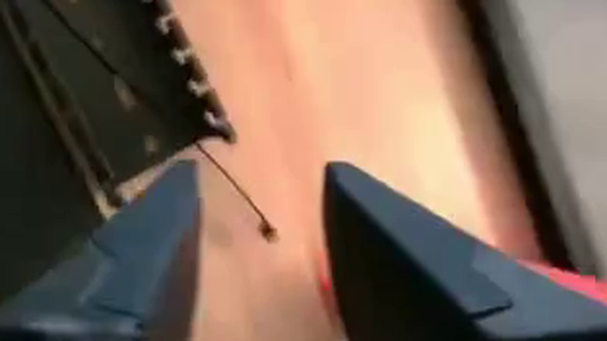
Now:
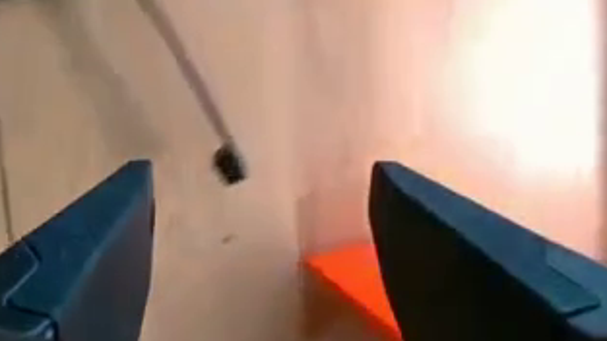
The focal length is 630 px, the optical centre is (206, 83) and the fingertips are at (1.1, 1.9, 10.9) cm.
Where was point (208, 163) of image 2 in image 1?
[256, 232]
